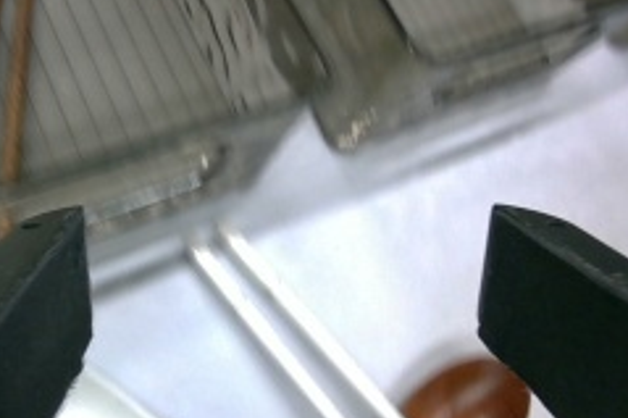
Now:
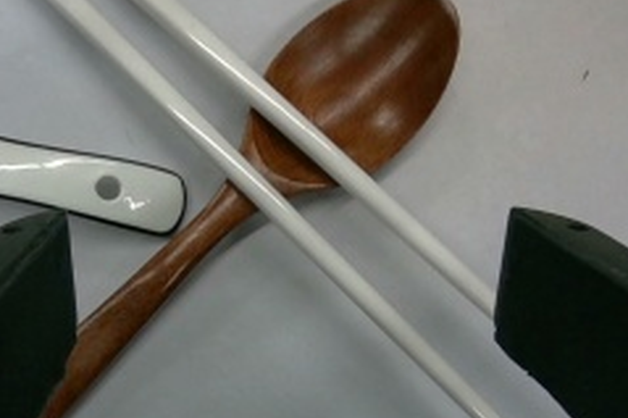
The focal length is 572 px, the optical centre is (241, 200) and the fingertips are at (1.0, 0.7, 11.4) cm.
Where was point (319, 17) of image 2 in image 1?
[439, 376]
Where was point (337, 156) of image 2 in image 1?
out of view
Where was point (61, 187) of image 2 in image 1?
out of view
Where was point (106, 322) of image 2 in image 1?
out of view
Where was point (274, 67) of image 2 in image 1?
[407, 406]
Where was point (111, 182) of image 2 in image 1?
out of view
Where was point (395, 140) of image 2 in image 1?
out of view
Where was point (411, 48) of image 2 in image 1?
[501, 409]
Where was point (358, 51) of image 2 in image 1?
[467, 410]
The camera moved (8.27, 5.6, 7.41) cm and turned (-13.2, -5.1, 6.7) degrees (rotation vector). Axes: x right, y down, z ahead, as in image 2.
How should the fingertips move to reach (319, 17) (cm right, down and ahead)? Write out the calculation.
In image 1: (439, 376)
Lens distortion: small
Without the rotation = (439, 376) rotated by (13.2, 5.1, -6.7) degrees = (501, 216)
Disparity in y = 216 - 17 = 199 px
Pixels from centre = 216 - 200 = 16 px
Depth = (focal length × move down - pixels from centre × move ahead) / disparity = (572 × 5.6 - 16 × 7.41) / 199 = (3203.2 - 118.56) / 199 = 3084.64 / 199 = 15.5 cm
Right of the camera = (x - centre x) × depth / focal length = (319 - 241) × 15.5 / 572 = 2.1 cm
Down from the camera = (y - centre y) × depth / focal length = (17 - 200) × 15.5 / 572 = -5.0 cm
Offset = (right, down, depth) - fingertips = (2.1, -5.0, 15.5) - (1.0, 0.7, 11.4) = (1.1, -5.7, 4.1) cm
Between the fingers? no
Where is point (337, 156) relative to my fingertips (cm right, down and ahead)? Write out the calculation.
In image 1: out of view, so can't triangulate
Depth ≈ 14.4 cm
Right of the camera = (x - centre x) × depth / focal length = (337 - 241) × 14.4 / 572 = 2.4 cm
Down from the camera = (y - centre y) × depth / focal length = (156 - 200) × 14.4 / 572 = -1.1 cm
Offset = (right, down, depth) - fingertips = (2.4, -1.1, 14.4) - (1.0, 0.7, 11.4) = (1.4, -1.8, 3.0) cm
Between the fingers? no
